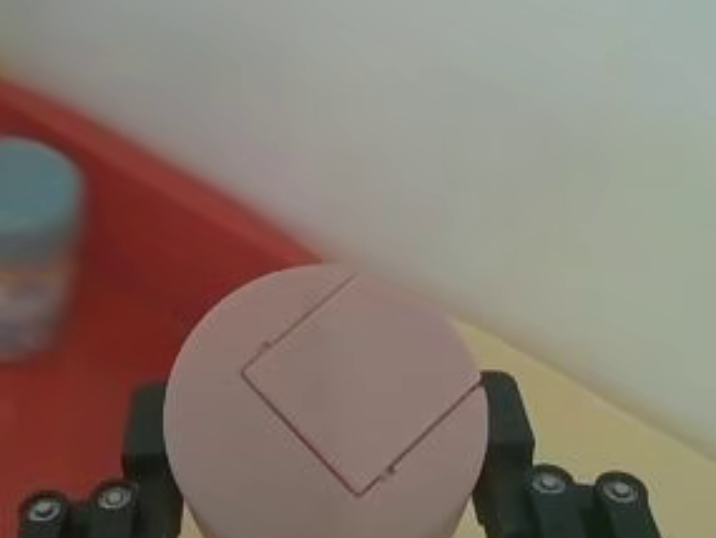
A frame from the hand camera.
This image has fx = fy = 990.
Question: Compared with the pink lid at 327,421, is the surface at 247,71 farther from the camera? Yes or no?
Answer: Yes

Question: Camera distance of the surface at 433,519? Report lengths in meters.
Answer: Looks like 0.150 meters.

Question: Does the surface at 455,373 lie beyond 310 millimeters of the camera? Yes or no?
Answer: No

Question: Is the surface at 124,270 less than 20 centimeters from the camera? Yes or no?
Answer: No

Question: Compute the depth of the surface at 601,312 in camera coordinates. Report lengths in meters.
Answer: Roughly 0.347 meters from the viewpoint.

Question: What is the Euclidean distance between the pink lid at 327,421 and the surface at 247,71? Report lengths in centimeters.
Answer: Looks like 24.2 centimeters.

